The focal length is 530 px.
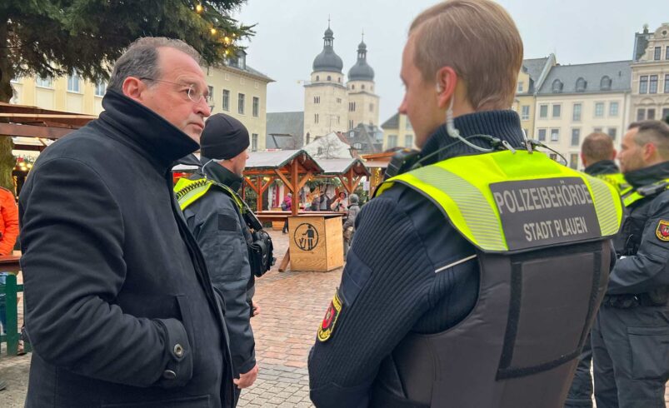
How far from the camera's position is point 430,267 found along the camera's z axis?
1.22 metres

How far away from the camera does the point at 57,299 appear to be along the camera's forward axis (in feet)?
4.41

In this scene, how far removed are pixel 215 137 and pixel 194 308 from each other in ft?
5.95

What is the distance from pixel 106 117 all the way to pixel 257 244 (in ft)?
5.87

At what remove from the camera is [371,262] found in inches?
49.2

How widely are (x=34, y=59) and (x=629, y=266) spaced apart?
11.6 meters

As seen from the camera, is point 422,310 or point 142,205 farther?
point 142,205

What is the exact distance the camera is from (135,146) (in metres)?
1.70

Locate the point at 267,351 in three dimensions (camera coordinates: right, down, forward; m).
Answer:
(-0.78, 1.72, 6.14)

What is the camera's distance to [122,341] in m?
1.40

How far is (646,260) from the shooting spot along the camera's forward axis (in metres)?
3.12

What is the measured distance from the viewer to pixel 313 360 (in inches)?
54.5

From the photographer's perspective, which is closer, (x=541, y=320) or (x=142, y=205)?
(x=541, y=320)

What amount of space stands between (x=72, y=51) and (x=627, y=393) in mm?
11170

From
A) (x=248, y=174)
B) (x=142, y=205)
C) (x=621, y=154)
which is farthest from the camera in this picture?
(x=248, y=174)

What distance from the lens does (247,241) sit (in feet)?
10.8

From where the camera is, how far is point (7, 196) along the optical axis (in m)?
5.49

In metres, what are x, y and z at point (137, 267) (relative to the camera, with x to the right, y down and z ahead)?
(-0.57, 0.19, 1.54)

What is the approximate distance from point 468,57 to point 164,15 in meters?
9.92

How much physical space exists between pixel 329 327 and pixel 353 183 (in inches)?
784

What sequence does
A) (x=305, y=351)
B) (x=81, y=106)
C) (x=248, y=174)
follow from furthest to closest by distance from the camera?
(x=81, y=106) > (x=248, y=174) > (x=305, y=351)

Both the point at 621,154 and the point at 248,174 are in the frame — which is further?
the point at 248,174

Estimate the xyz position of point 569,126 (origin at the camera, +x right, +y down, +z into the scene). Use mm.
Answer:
(27189, -8919, 61000)
